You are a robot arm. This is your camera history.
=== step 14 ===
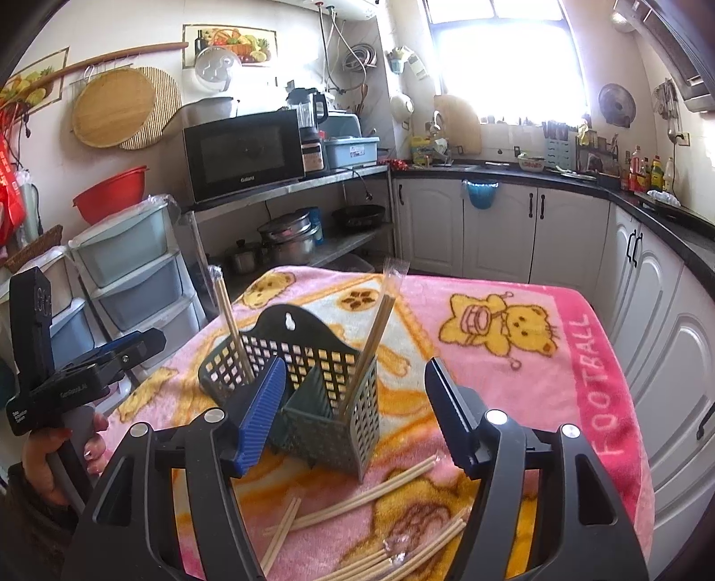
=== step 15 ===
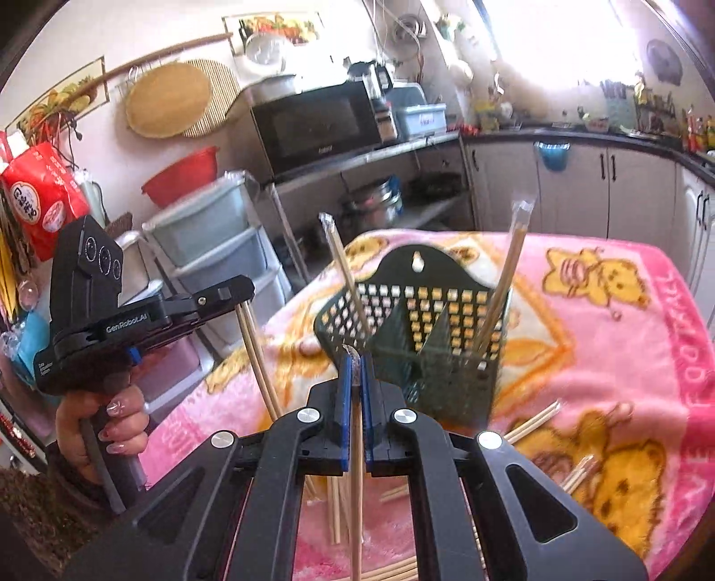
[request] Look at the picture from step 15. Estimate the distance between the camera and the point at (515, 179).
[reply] Approx. 1.22 m
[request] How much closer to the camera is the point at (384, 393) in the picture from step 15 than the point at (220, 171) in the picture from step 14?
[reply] 0.63 m
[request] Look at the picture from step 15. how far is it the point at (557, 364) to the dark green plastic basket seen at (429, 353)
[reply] Approx. 0.18 m
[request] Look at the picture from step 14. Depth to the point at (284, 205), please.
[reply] Approx. 1.41 m
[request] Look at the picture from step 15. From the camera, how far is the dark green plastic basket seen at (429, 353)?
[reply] Approx. 0.20 m
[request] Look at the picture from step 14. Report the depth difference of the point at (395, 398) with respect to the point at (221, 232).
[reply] Approx. -0.81 m
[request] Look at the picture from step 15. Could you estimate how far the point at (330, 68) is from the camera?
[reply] Approx. 1.10 m
